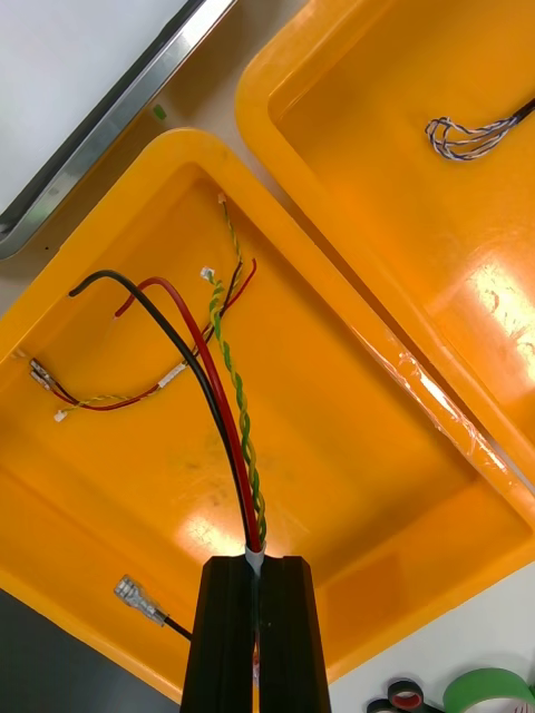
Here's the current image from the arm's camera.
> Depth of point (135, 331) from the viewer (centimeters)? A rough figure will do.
30
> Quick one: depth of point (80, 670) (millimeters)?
415
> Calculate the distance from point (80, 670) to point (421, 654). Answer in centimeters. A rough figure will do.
33
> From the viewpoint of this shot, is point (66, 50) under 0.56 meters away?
Yes.
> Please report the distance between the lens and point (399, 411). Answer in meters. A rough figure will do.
0.32
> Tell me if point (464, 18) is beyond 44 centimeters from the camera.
No.
